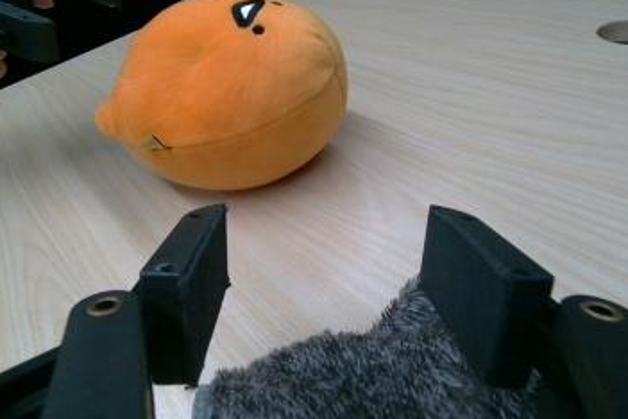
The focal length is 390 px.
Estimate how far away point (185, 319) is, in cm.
7.0
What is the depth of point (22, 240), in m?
0.261
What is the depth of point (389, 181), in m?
0.237
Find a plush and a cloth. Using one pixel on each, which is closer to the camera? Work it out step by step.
Plush: at (233, 97), depth ≈ 19.4 cm
Cloth: at (356, 373), depth ≈ 13.1 cm
Compare the depths: 13.1 < 19.4
Closer to the camera: cloth
